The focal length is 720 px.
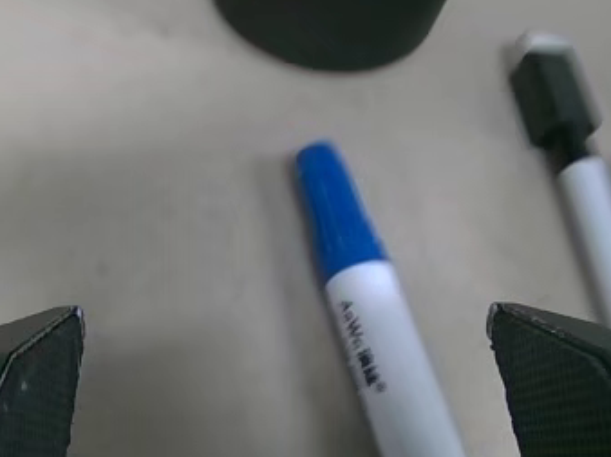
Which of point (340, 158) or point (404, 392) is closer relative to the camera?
point (404, 392)

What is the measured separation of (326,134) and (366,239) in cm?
3.7

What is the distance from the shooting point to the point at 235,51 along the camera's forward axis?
0.18 m

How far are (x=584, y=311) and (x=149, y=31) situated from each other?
0.388 ft

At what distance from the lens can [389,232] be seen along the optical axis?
15.6 cm

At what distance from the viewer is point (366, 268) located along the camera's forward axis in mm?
136

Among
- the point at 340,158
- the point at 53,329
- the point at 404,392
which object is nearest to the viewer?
the point at 53,329

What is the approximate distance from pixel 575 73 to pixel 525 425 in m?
0.11

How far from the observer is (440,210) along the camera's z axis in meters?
0.16

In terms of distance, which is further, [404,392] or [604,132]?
[604,132]

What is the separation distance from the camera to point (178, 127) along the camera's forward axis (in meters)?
0.16

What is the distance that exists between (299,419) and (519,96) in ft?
0.33

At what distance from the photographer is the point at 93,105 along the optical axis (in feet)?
0.52

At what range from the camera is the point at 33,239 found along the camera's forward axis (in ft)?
0.45

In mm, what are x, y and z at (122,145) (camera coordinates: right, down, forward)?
(-40, -18, 154)

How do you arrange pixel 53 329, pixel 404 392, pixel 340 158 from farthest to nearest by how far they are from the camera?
pixel 340 158
pixel 404 392
pixel 53 329

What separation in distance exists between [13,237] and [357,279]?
67 millimetres

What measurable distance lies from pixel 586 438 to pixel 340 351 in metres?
0.07

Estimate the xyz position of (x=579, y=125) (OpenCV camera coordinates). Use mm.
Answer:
(61, -23, 170)

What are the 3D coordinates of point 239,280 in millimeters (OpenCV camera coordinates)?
(-13, 11, 143)

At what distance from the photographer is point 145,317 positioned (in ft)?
0.44

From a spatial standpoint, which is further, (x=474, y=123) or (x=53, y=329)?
(x=474, y=123)

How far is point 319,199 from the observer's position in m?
0.15
